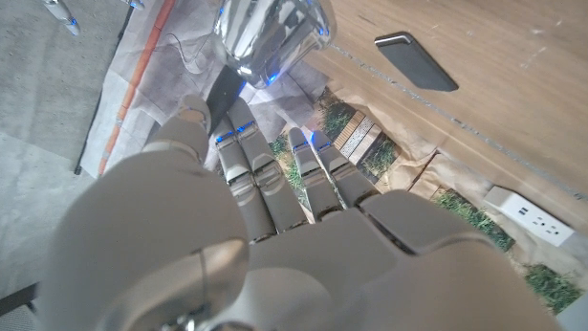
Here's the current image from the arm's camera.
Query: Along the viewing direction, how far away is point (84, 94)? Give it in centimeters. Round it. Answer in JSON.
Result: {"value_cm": 83}
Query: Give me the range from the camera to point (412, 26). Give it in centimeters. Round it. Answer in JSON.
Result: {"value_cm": 20}
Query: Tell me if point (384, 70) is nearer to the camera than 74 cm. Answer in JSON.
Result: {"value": true}
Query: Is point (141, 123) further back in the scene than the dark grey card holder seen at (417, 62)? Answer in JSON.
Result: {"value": true}
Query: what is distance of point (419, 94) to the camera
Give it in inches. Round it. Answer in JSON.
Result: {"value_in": 13}
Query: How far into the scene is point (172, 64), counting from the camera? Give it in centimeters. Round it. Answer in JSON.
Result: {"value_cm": 77}
